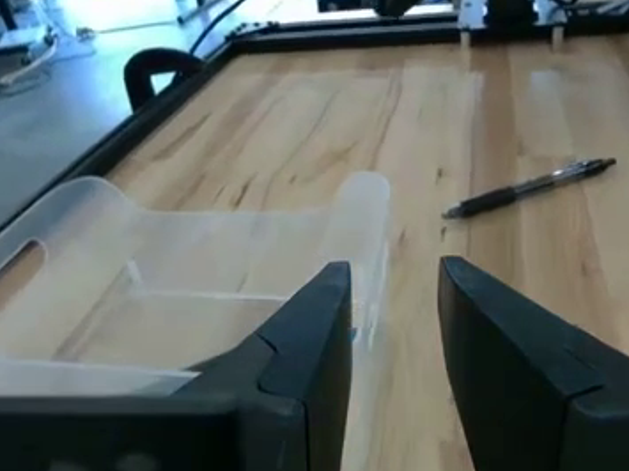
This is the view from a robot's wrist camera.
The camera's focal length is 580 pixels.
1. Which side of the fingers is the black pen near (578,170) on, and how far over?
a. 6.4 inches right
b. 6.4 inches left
a
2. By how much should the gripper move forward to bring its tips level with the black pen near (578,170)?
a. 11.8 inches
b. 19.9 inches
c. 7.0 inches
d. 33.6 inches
a
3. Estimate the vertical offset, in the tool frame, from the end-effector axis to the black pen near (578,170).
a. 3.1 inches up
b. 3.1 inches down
b
